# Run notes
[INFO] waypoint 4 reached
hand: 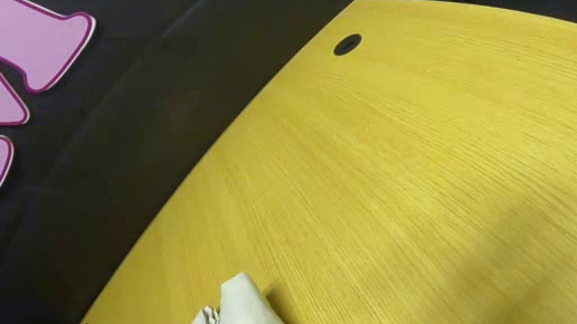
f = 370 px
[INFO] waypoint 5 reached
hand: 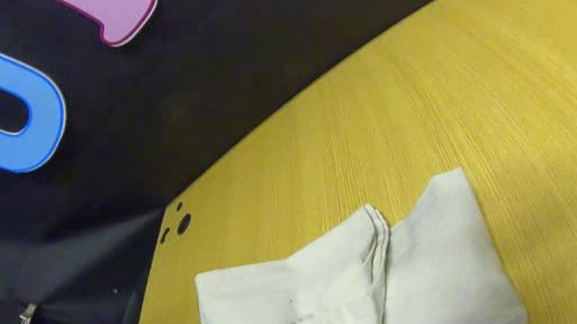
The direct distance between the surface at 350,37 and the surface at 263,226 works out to 16 inches.
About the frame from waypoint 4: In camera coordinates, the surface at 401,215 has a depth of 12 inches.
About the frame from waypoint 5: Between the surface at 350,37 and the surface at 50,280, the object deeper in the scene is the surface at 50,280.
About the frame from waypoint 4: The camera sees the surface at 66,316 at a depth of 27 inches.
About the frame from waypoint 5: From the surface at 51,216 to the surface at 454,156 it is 35 inches.
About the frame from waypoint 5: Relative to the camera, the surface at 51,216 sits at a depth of 30 inches.
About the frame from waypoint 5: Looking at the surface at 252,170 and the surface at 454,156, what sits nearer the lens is the surface at 454,156.
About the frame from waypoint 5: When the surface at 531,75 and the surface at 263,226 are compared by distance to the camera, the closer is the surface at 531,75.
